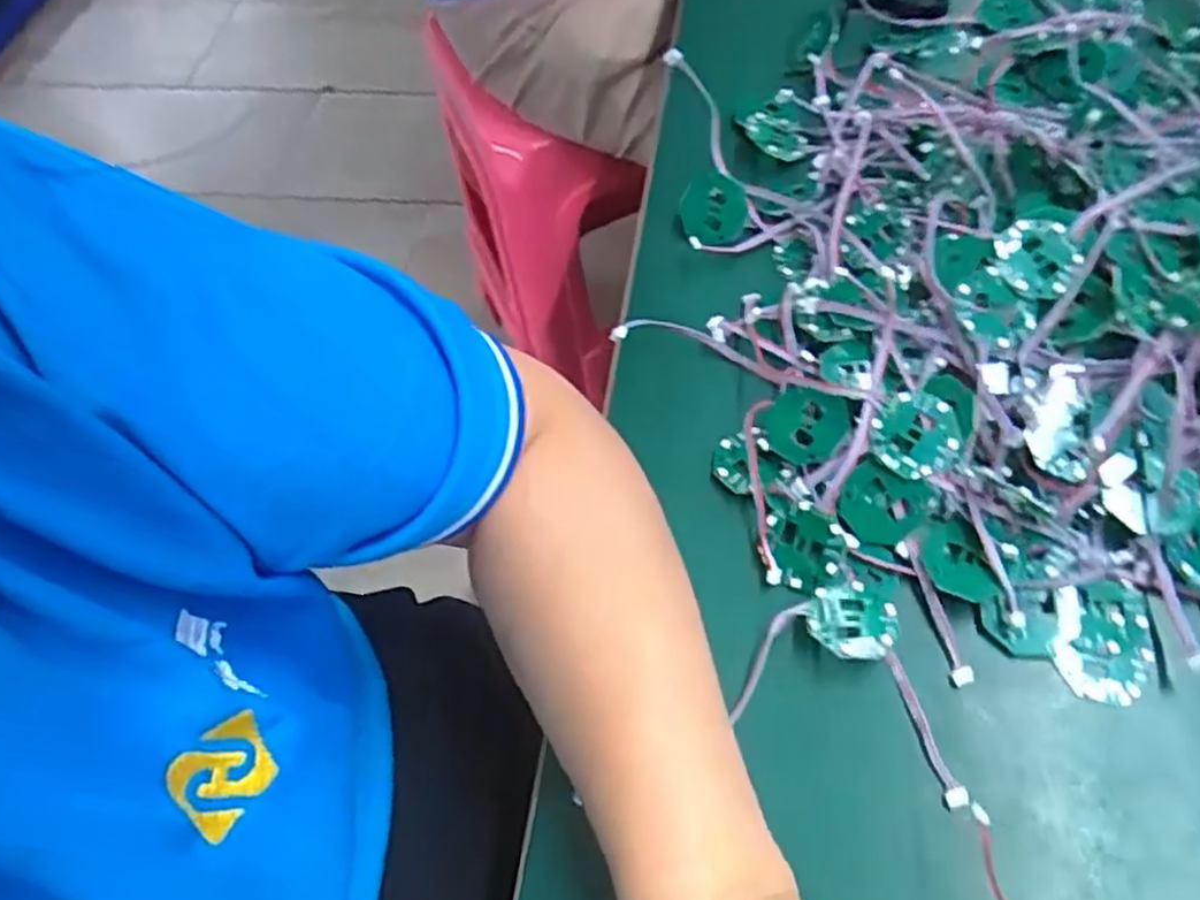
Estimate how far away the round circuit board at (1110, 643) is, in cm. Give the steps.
Edge pixels: (1103, 581), (1103, 704)
True size ≈ 4.6 cm
Size in pixels = 704 - 581 = 123 px
Focal length ≈ 800 px
Depth = focal length * true size / size in pixels = 800 * 4.6 / 123 = 29.9 cm
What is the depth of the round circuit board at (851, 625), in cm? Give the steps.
Edge pixels: (805, 622), (898, 622)
True size ≈ 3.6 cm
Size in pixels = 898 - 805 = 93 px
Depth = focal length * true size / size in pixels = 800 * 3.6 / 93 = 31.0 cm
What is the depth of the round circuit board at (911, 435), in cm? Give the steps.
Edge pixels: (871, 436), (963, 436)
True size ≈ 3.8 cm
Size in pixels = 963 - 871 = 92 px
Depth = focal length * true size / size in pixels = 800 * 3.8 / 92 = 33.0 cm
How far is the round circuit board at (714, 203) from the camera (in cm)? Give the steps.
Edge pixels: (709, 169), (709, 245)
True size ≈ 4.0 cm
Size in pixels = 245 - 169 = 76 px
Depth = focal length * true size / size in pixels = 800 * 4.0 / 76 = 42.1 cm
